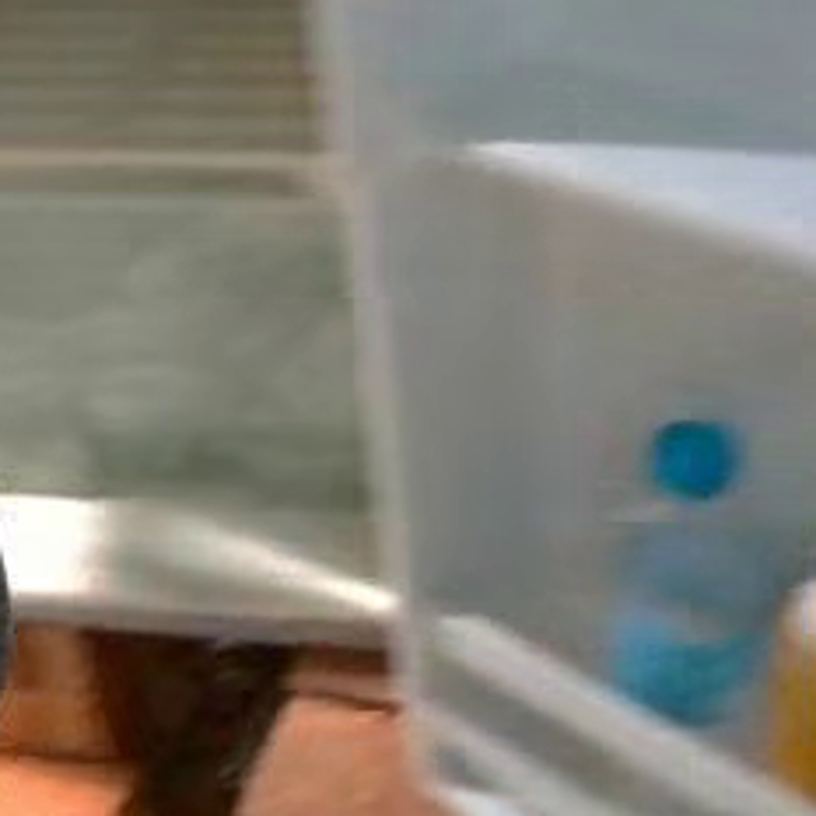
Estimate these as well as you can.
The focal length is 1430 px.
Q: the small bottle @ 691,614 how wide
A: 5.6 centimetres
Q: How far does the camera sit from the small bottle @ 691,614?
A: 52.9 centimetres
